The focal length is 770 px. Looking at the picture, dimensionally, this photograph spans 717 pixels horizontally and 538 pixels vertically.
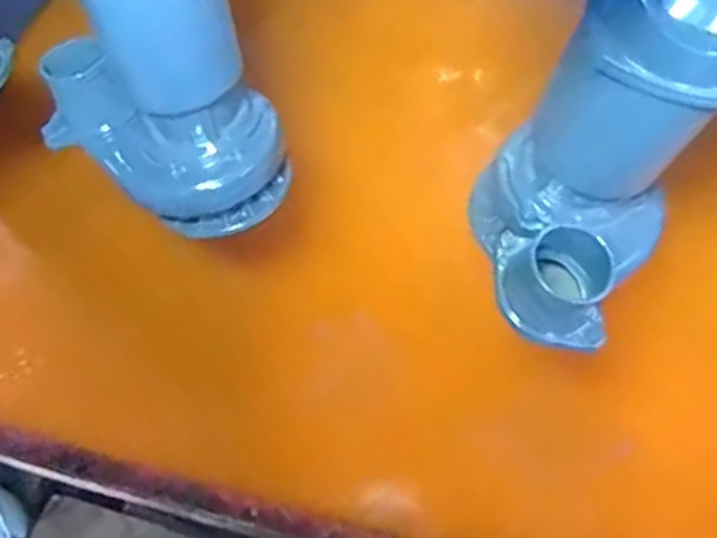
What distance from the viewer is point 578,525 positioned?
120.9cm

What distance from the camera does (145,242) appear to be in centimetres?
153.5

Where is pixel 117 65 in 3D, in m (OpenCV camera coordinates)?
(-0.247, -0.213, 0.777)

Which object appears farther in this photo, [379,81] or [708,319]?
[379,81]

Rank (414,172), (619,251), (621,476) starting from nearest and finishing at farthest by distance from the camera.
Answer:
(619,251) → (621,476) → (414,172)

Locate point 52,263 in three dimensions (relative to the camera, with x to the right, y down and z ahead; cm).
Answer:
(-61.0, -2.0, 155.9)

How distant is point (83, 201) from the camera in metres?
1.52

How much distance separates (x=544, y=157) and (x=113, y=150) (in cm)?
45.0

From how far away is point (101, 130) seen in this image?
80.8 centimetres

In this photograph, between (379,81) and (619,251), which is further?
(379,81)

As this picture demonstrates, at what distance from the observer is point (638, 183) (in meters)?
0.66

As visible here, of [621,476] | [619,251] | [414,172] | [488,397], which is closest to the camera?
[619,251]

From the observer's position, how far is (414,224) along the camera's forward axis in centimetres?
145.9

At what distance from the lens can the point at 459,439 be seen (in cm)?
134.3

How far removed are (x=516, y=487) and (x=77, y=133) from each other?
34.13 inches

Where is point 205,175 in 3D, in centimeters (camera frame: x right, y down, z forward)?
(-15.3, -9.8, 77.2)

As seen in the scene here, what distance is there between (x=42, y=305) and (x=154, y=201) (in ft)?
2.94

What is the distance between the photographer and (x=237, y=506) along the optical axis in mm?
1141

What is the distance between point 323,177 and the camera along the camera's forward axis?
4.896 ft

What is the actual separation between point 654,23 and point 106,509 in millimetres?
1378

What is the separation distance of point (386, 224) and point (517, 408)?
412mm

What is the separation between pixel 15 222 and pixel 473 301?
2.953ft

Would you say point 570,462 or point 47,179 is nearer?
point 570,462
